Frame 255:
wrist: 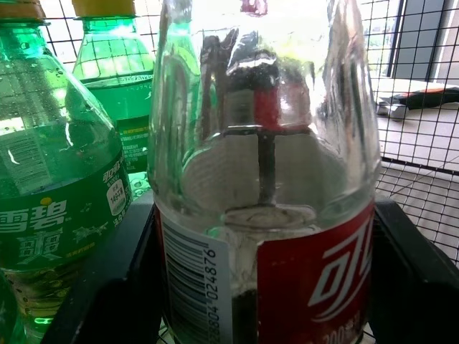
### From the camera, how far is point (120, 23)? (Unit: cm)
Close to 14.0 cm.

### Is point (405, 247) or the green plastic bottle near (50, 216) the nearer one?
I'd say point (405, 247).

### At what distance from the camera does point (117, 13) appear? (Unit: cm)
Roughly 13.5 cm.

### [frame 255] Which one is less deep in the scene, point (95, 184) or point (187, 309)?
Closer: point (187, 309)

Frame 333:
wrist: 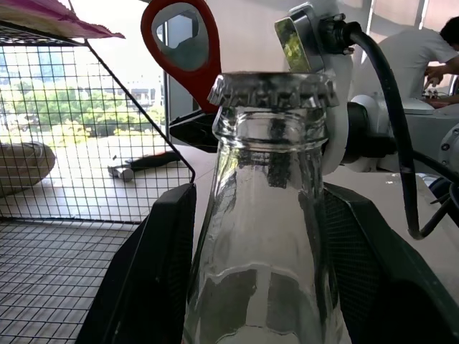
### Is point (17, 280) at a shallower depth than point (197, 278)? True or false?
false

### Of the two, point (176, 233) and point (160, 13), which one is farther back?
Point (160, 13), by depth.

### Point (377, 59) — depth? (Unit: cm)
The camera is 13.4 cm from point (377, 59).

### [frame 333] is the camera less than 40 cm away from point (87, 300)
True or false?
true

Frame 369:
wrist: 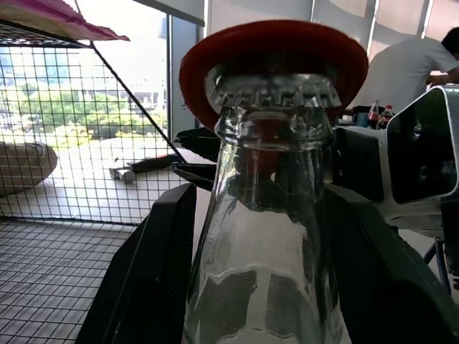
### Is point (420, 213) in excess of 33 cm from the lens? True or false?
false

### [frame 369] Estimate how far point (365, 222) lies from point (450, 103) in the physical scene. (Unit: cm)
I get 7.0 cm.

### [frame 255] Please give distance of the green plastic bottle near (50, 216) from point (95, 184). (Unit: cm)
I get 1.8 cm.

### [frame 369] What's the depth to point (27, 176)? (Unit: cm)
I'd say 42.1 cm.

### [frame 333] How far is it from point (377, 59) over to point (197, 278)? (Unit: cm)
Roughly 12.9 cm in a straight line.

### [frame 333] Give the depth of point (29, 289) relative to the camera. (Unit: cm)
23.5 cm from the camera.

